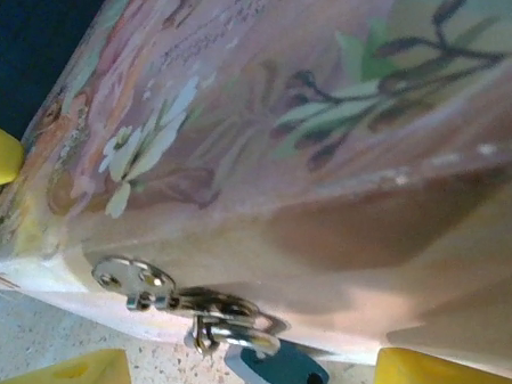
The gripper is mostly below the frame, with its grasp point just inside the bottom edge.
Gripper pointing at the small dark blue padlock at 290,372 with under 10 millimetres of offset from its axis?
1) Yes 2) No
2

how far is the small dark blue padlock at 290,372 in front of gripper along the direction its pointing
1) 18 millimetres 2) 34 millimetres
1

